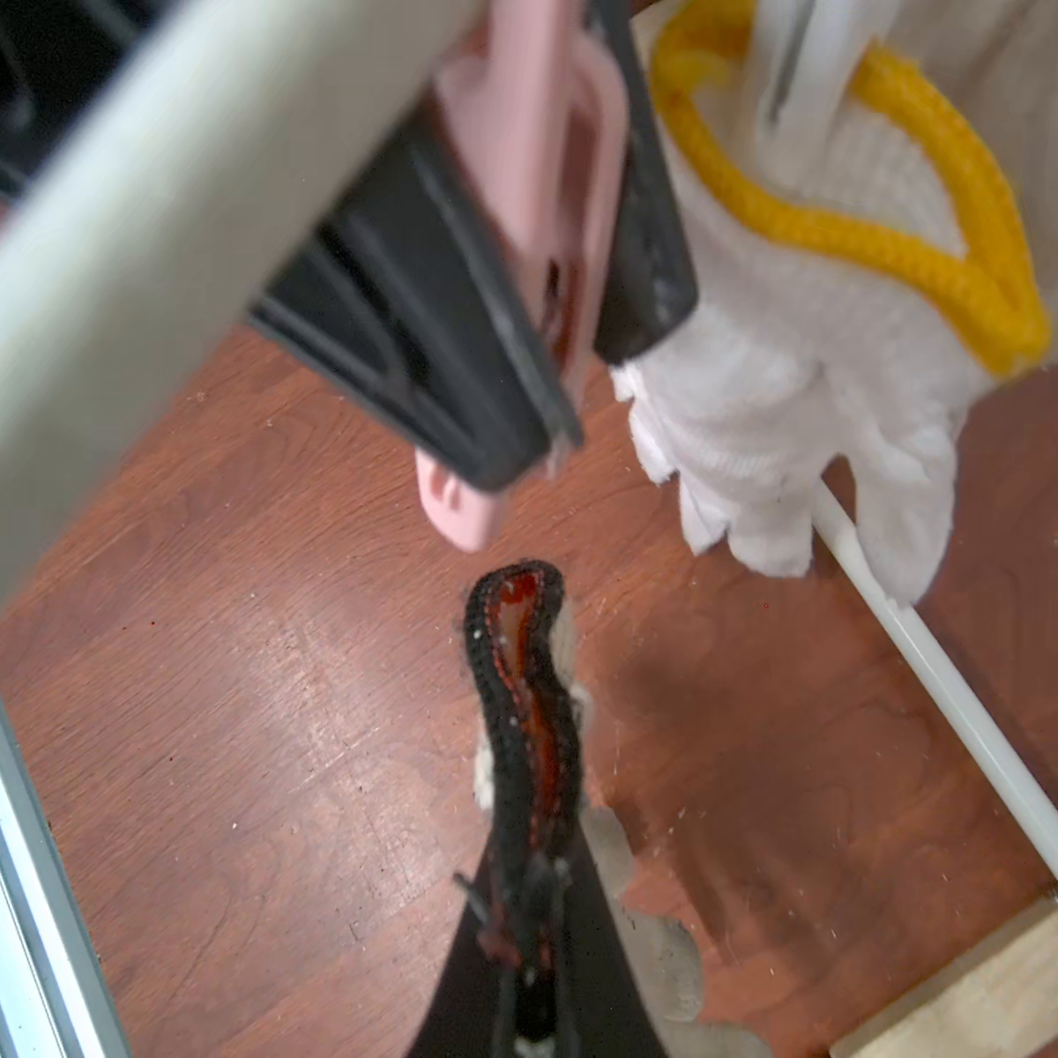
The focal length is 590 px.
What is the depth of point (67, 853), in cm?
29.5
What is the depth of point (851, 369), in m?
0.10
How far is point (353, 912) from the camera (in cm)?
27.3
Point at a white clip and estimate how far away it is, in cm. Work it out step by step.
Pixel: (809, 41)
Edge pixels: (749, 45), (842, 96)
Size in pixels = √((842 - 749)² + (96 - 45)²) = 106 px
True size ≈ 1.4 cm
Distance = focal length × true size / size in pixels = 590 × 1.4 / 106 = 7.8 cm
